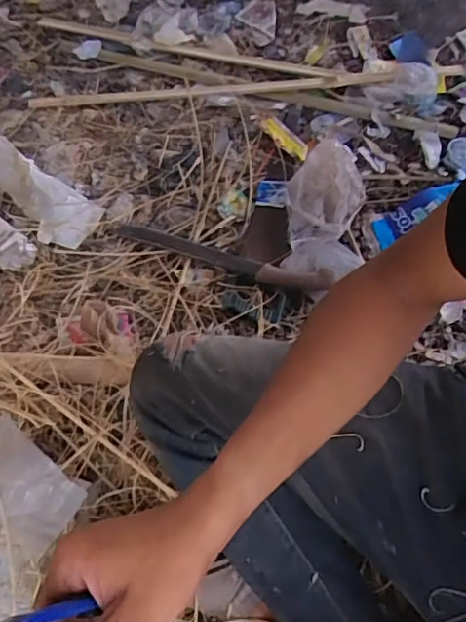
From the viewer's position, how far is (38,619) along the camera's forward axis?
0.309 metres

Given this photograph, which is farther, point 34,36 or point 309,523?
point 34,36

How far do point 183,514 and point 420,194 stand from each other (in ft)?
2.518

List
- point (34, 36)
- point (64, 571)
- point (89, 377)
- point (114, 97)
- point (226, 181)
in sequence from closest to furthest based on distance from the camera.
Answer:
1. point (64, 571)
2. point (89, 377)
3. point (226, 181)
4. point (114, 97)
5. point (34, 36)

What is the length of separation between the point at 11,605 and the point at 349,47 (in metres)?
1.153

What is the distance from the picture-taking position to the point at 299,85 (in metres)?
1.117

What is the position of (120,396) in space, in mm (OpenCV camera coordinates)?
(-157, 119, 775)

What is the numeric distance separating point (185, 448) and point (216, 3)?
3.658ft

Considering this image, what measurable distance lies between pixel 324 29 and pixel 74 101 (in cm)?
57.1

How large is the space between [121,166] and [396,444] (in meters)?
0.756

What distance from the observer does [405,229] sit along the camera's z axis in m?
0.937

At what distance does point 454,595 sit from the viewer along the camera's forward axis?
0.466 m

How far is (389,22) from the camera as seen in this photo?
1.194 metres

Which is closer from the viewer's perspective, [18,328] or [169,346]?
[169,346]

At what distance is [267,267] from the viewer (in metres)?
0.911

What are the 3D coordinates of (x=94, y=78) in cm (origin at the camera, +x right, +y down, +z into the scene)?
(-30.3, -50.6, 119.4)

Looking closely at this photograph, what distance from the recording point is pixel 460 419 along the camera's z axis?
52.5 centimetres

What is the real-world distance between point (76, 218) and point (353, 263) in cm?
48.8

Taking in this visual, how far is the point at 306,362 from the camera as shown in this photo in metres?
0.419

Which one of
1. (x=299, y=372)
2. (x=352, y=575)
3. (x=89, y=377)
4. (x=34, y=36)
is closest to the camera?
(x=299, y=372)

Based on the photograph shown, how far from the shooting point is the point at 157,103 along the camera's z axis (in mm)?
1143

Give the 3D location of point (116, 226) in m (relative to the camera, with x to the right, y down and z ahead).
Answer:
(-0.208, -0.152, 0.988)

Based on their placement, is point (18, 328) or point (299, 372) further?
point (18, 328)
